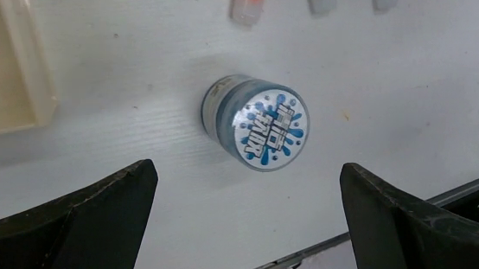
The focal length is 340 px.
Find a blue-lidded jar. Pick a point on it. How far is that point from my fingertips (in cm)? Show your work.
Where the fingertips would meet: at (246, 168), depth ≈ 14.9 cm
Blue-lidded jar: at (257, 118), depth ≈ 23.4 cm
Ahead = object depth − fingertip depth = 23.4 − 14.9 = 8.5 cm
Right of the fingertips ≈ 0.4 cm
Down from the fingertips ≈ -2.5 cm
Distance = √(ahead² + right² + down²) = √(8.5² + 0.4² + (-2.5)²) = 8.9 cm
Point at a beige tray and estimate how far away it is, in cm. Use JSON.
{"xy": [32, 105], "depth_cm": 17.3}
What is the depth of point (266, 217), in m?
0.345
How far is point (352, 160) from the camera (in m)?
0.376
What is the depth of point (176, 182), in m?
0.294
